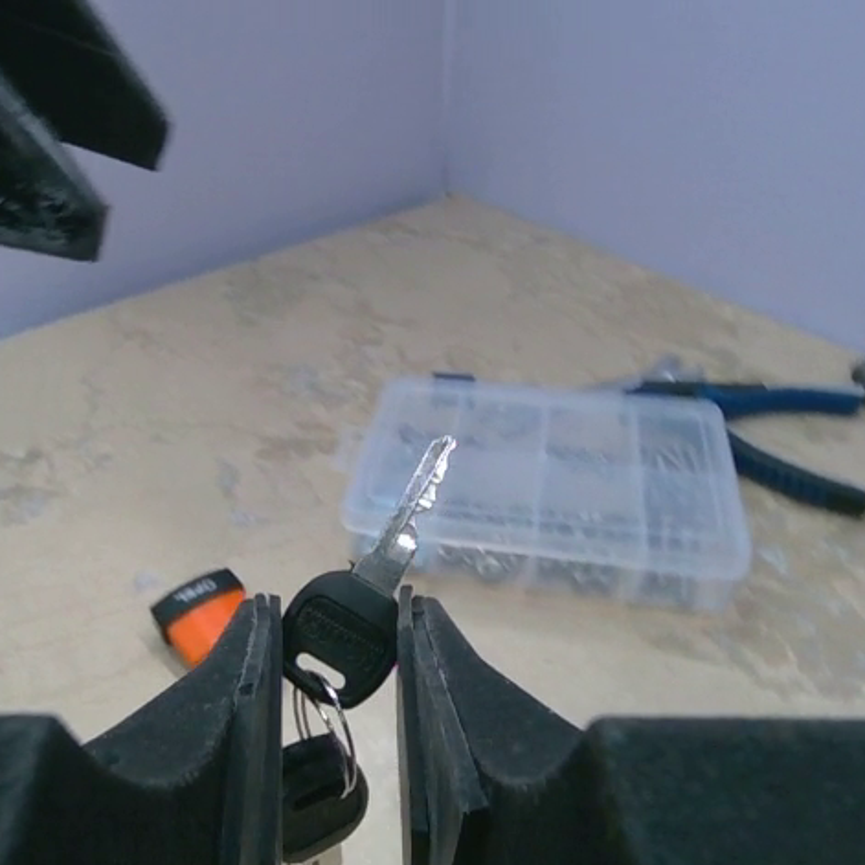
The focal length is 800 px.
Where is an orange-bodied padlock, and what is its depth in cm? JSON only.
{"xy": [193, 614], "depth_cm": 38.6}
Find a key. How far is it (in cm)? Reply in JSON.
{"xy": [338, 619], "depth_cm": 12.0}
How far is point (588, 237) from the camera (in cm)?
76.2
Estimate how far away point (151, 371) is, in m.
0.61
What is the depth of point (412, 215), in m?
0.84
